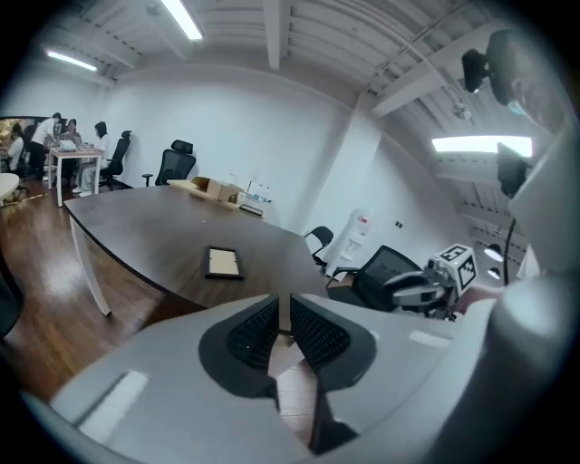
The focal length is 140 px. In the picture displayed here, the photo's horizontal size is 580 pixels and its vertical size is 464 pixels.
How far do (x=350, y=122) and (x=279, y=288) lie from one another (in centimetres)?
213.2

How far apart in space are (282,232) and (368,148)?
5.656ft

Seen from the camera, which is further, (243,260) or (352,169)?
(352,169)

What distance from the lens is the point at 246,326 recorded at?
0.264 ft

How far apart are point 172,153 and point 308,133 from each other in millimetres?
1835

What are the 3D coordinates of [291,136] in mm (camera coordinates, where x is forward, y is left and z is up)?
(1618, -20, 1258)

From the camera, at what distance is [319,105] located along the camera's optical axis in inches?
58.61

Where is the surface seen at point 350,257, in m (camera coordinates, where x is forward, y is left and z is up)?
(1.993, -0.933, -0.424)

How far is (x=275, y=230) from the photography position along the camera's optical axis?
903 mm

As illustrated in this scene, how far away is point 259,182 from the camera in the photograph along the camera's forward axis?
1.780m

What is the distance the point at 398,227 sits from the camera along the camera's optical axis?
2.213 meters

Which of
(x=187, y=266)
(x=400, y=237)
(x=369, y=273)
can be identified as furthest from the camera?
(x=400, y=237)

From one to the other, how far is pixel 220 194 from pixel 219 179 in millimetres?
954

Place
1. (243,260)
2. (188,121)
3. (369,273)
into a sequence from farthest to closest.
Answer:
(188,121), (369,273), (243,260)

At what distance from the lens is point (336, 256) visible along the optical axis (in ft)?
6.650

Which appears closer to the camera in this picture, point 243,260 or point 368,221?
point 243,260

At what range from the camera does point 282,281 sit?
17.93 inches

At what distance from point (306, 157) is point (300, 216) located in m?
0.837

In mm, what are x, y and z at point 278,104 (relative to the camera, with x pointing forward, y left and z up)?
(1453, 150, 1693)

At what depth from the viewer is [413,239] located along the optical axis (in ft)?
7.639

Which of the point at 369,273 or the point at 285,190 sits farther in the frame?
the point at 285,190

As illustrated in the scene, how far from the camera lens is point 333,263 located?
2050 millimetres

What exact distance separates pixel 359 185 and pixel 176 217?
78.44 inches
